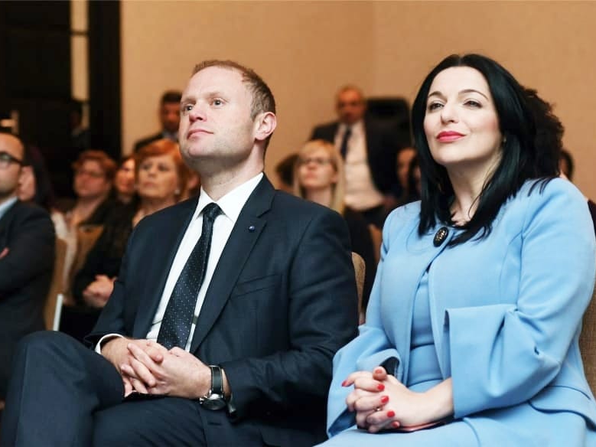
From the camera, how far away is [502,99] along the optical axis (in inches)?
88.4

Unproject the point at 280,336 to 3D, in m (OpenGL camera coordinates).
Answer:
(-0.04, -0.28, -2.54)

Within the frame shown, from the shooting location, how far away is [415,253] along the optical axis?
227 centimetres

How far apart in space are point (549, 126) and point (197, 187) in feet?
9.81

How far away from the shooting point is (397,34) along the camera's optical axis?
8218 millimetres

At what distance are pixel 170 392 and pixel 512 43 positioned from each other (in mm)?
5000

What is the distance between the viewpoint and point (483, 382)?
199 cm

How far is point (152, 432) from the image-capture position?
7.60 ft

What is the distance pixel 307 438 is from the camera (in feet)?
8.16

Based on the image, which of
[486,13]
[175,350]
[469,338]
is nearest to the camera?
[469,338]

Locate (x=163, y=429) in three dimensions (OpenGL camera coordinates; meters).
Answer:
(-0.30, -0.47, -2.33)

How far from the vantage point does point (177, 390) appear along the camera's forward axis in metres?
2.37

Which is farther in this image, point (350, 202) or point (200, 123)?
point (350, 202)

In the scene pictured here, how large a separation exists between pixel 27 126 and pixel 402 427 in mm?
5772

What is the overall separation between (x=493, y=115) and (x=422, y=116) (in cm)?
22

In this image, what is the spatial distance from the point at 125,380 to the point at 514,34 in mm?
4962

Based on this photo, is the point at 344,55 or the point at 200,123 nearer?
the point at 200,123

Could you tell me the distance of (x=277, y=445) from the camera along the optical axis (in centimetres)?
241

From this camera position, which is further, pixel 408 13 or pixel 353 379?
pixel 408 13

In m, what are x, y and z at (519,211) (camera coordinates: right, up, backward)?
(0.46, 0.02, -2.13)

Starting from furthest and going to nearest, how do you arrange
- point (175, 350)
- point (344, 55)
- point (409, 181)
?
point (344, 55) → point (409, 181) → point (175, 350)

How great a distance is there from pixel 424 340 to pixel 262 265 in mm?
524

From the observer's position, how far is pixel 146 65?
7.49 m
